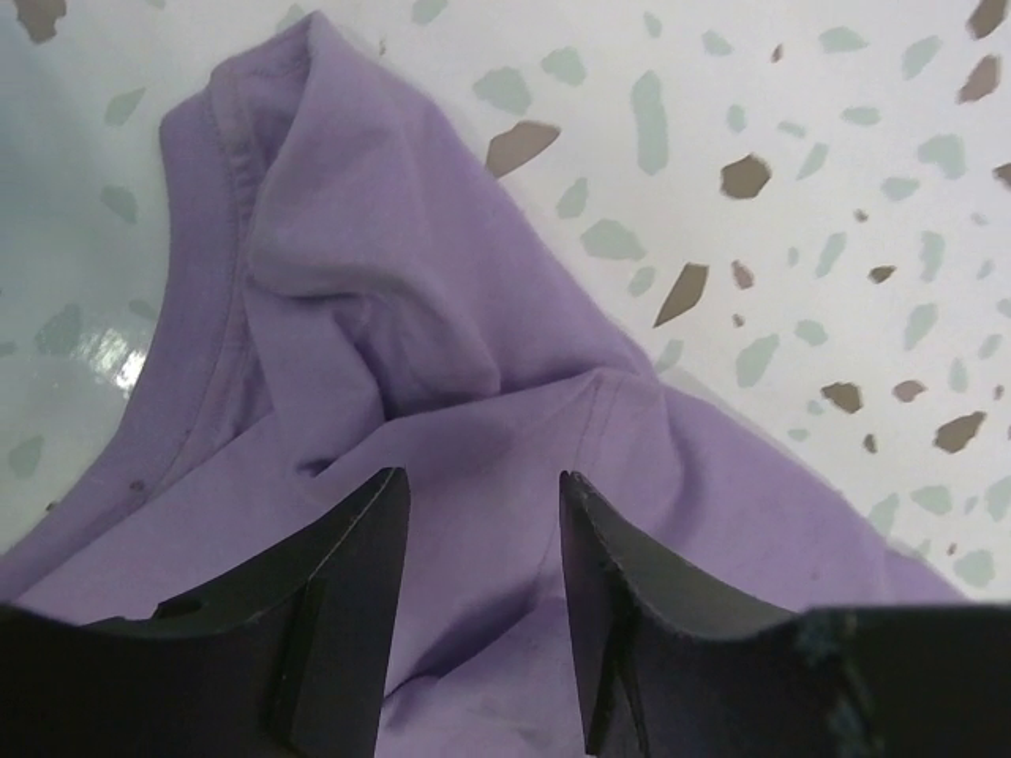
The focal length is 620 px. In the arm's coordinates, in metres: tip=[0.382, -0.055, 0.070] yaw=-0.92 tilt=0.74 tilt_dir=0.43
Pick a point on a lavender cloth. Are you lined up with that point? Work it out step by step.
Lavender cloth: at (370, 315)
Where the gripper would land if lowered straight down: (466, 460)
Gap right in the picture ~ -0.025 m
Gap up in the picture ~ 0.040 m
Picture right, in the arm's axes = (cos(yaw), sin(yaw)) = (cos(-0.92), sin(-0.92)) = (0.606, -0.796)
Picture up, in the arm's axes = (-sin(yaw), cos(yaw)) = (0.796, 0.606)
Move = gap right * picture right + gap up * picture up = -0.025 * (0.606, -0.796) + 0.040 * (0.796, 0.606) = (0.017, 0.044) m
Target = tip + move = (0.382, -0.055) + (0.017, 0.044) = (0.399, -0.011) m
Length of the move = sqrt(0.017**2 + 0.044**2) = 0.047 m
Lined up (within 0.02 m)? 0.047 >= 0.02, so no
